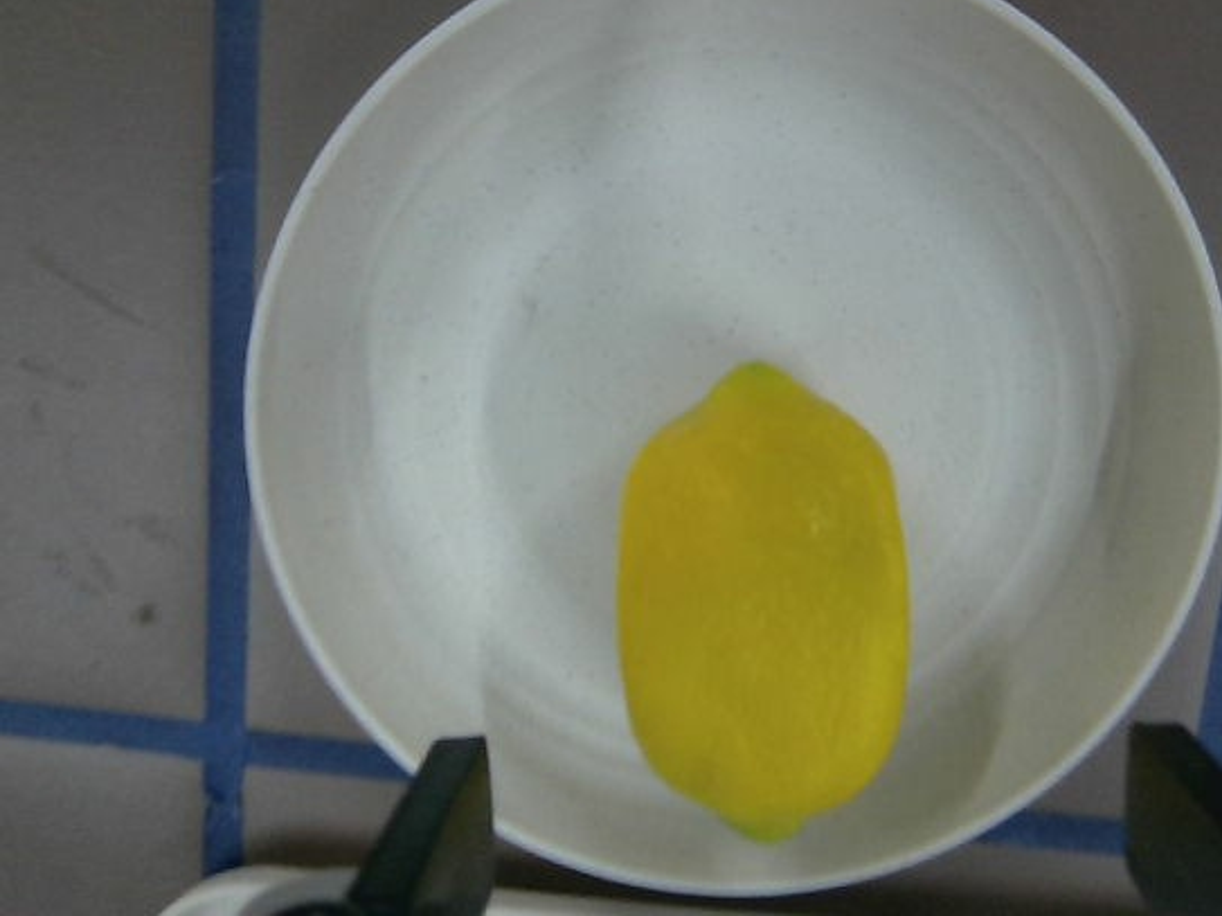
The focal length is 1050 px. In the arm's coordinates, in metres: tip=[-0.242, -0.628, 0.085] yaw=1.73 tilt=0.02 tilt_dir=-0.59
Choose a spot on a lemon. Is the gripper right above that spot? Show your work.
Lemon: pixel (761, 602)
Where the gripper would land: (794, 694)
Error right in the image ≈ -0.005 m
Error up in the image ≈ 0.017 m
Image right, in the arm's axes = (cos(yaw), sin(yaw)) = (cos(1.73), sin(1.73)) = (-0.159, 0.987)
Image up, in the arm's axes = (-sin(yaw), cos(yaw)) = (-0.987, -0.159)
Move = error right · image right + error up · image up = -0.005 · (-0.159, 0.987) + 0.017 · (-0.987, -0.159) = (-0.016, -0.008) m
Target = tip + move = (-0.242, -0.628) + (-0.016, -0.008) = (-0.258, -0.636) m
Length of the move = √((-0.016)² + (-0.008)²) = 0.018 m
Lined up (within 0.02 m)? 0.018 < 0.02, so yes
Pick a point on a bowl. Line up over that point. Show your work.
Bowl: pixel (692, 151)
Where the gripper would land: (794, 694)
Error right in the image ≈ -0.017 m
Error up in the image ≈ 0.097 m
Image right, in the arm's axes = (cos(yaw), sin(yaw)) = (cos(1.73), sin(1.73)) = (-0.159, 0.987)
Image up, in the arm's axes = (-sin(yaw), cos(yaw)) = (-0.987, -0.159)
Move = error right · image right + error up · image up = -0.017 · (-0.159, 0.987) + 0.097 · (-0.987, -0.159) = (-0.093, -0.032) m
Target = tip + move = (-0.242, -0.628) + (-0.093, -0.032) = (-0.335, -0.660) m
Length of the move = √((-0.093)² + (-0.032)²) = 0.098 m
Lined up before moving (within 0.02 m)? 0.098 ≥ 0.02, so no
